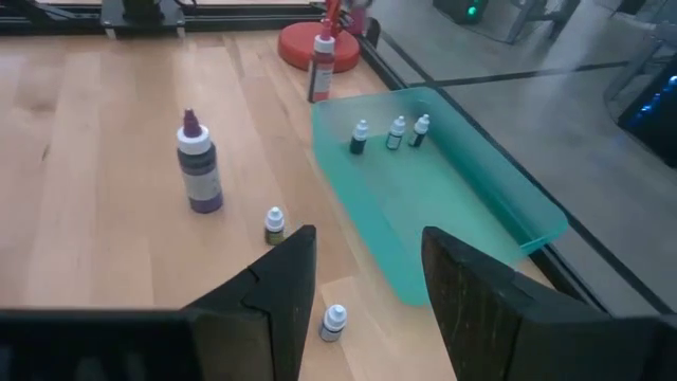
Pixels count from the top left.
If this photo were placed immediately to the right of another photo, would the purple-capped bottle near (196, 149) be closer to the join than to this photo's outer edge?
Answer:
yes
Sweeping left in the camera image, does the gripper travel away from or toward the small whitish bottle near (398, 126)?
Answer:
away from
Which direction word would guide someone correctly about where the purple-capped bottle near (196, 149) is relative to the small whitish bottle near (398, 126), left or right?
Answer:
left
